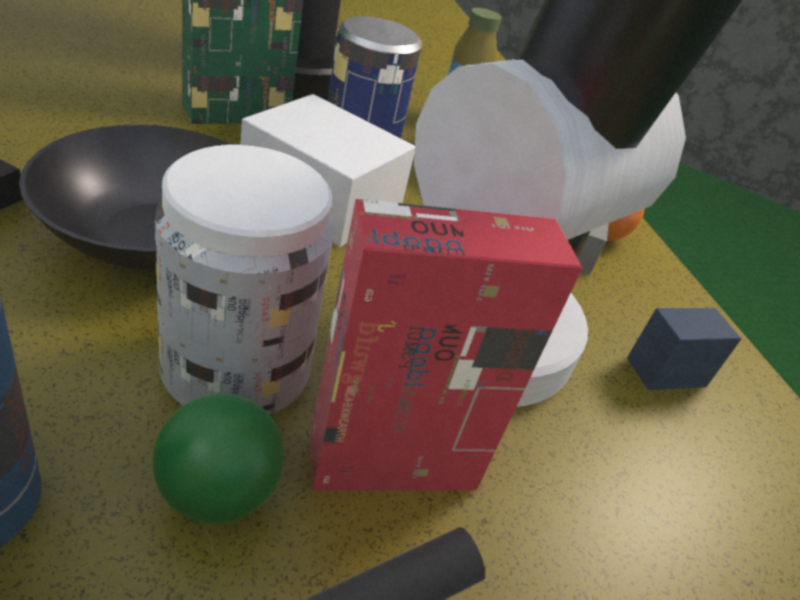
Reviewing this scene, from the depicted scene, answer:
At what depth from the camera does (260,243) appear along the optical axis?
29.7 cm

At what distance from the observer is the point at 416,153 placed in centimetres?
38.0

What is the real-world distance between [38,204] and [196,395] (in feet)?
0.592

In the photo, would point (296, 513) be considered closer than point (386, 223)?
No

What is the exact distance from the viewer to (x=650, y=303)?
0.547 m

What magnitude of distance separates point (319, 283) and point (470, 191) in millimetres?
94

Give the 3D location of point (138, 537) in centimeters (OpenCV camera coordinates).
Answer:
(-12.1, 11.0, 31.2)

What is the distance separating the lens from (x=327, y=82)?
0.693 m

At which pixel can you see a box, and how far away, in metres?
(433, 343), 0.290 metres

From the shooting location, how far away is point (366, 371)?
0.295 meters

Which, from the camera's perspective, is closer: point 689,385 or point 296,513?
point 296,513

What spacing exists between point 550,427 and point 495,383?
0.124m

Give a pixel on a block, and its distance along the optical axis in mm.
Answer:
(682, 348), 440 mm

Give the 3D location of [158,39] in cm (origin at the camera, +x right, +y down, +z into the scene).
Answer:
(-26.6, -28.7, 74.4)

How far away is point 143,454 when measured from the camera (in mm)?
346

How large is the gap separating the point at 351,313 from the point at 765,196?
307.9cm

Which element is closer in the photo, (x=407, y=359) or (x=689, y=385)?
(x=407, y=359)

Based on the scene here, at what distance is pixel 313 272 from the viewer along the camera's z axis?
1.068ft

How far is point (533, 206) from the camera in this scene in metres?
0.329
